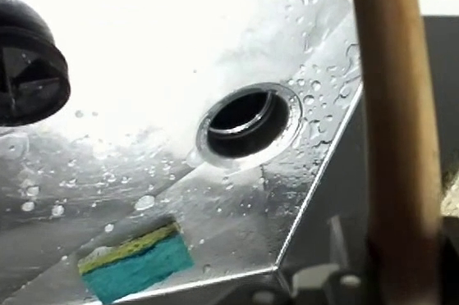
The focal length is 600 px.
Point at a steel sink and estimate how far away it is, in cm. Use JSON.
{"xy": [133, 26], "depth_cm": 46.4}
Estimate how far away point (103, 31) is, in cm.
45.6
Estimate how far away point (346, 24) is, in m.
0.555
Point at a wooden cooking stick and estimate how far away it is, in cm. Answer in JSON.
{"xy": [397, 84], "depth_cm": 15.0}
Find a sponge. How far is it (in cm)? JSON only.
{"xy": [138, 264], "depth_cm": 66.2}
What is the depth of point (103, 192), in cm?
58.6
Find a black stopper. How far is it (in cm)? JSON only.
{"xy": [6, 70], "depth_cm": 41.4}
